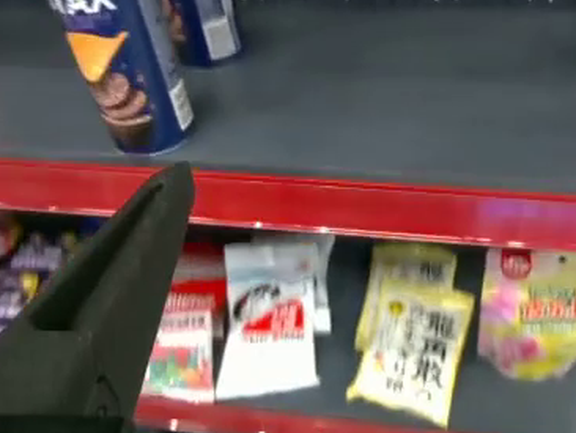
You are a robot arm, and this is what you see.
- gripper aperture needed for the yellow candy bag at <405, 380>?
1) 16.8 cm
2) 33.4 cm
3) 11.9 cm
4) 23.7 cm
- 3
